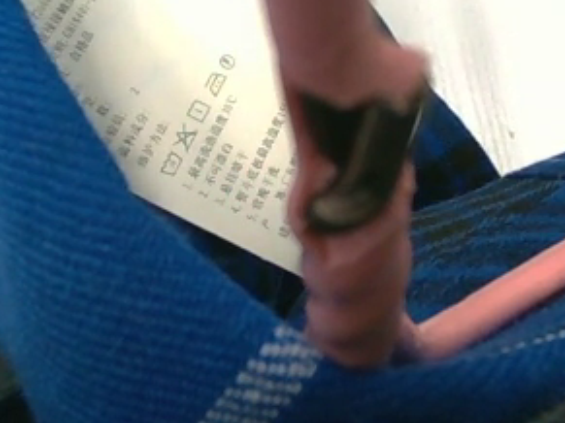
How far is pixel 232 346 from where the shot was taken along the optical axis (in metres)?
0.06

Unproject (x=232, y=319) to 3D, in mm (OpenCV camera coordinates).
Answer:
(-4, 8, 60)

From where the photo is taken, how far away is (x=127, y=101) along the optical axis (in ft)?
0.45

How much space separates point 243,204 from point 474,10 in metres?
0.26

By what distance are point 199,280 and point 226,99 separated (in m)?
0.08

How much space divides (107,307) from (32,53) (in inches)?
1.08

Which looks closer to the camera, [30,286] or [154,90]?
[30,286]

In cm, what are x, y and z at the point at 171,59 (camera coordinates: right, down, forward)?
(-2.0, -2.8, 13.9)

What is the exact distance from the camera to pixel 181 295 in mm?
62

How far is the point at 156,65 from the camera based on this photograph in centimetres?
13.8

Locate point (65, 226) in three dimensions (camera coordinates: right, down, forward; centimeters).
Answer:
(-1.9, 0.1, 6.6)

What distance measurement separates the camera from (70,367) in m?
0.07

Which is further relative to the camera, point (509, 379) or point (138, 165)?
point (138, 165)

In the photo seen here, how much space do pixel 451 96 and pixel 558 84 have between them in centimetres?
5.1

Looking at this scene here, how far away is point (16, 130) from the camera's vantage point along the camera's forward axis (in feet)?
0.23

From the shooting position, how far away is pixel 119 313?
6.3cm

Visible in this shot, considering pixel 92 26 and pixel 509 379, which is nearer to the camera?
pixel 509 379

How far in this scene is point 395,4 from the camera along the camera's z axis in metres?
0.35

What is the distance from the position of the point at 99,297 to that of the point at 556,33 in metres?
0.34

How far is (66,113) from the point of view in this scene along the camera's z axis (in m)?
0.07

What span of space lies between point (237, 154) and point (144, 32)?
2.8 centimetres
